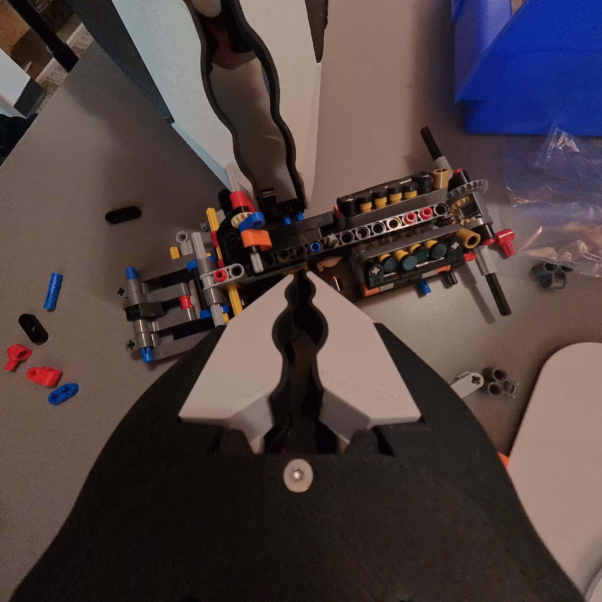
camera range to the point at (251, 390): 7.1 cm
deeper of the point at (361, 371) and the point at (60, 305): the point at (60, 305)
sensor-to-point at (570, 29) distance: 10.6 cm
